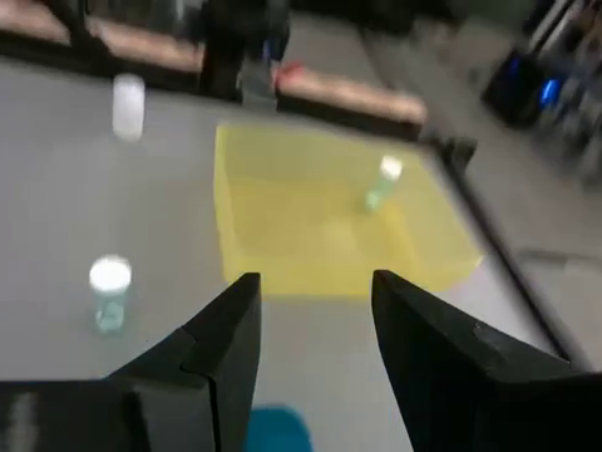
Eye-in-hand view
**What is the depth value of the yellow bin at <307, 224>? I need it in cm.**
45 cm

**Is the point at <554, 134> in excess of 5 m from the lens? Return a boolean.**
false

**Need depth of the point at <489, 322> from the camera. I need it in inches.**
17 in

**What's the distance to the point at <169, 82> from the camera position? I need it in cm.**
54 cm

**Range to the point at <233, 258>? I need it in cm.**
32 cm

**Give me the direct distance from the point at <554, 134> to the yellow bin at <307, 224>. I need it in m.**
3.65 m

